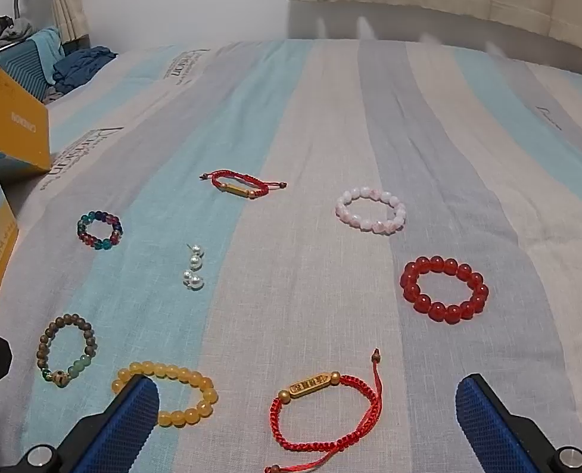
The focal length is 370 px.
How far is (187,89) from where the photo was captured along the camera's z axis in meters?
0.86

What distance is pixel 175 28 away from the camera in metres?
1.19

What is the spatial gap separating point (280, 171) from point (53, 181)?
1.198 feet

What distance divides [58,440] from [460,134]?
0.68 meters

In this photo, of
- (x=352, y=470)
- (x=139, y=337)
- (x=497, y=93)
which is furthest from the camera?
(x=497, y=93)

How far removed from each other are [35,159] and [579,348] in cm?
73.8

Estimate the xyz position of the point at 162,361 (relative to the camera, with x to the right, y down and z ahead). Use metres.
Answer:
(-0.097, 0.091, 0.250)

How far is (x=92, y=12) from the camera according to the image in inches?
44.52

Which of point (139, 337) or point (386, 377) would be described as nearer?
point (386, 377)

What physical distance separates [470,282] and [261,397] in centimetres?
20.4

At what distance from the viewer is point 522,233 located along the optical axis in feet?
1.14

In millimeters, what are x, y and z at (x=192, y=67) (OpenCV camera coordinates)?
(-301, -515, 1000)

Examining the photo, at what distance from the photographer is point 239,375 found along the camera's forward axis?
239mm

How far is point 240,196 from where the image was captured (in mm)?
410

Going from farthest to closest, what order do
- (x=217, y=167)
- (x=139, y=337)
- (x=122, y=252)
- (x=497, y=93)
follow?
1. (x=497, y=93)
2. (x=217, y=167)
3. (x=122, y=252)
4. (x=139, y=337)

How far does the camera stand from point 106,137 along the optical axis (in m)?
0.64

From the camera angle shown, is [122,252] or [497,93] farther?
[497,93]

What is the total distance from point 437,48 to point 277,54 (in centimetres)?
52.4

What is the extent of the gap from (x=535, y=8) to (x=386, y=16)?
1.795 ft

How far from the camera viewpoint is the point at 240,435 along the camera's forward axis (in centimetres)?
20.4

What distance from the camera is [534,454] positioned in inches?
2.30

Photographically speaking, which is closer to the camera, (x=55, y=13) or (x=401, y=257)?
(x=401, y=257)

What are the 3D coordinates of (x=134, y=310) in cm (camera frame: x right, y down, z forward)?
(-13.4, 6.0, 28.9)
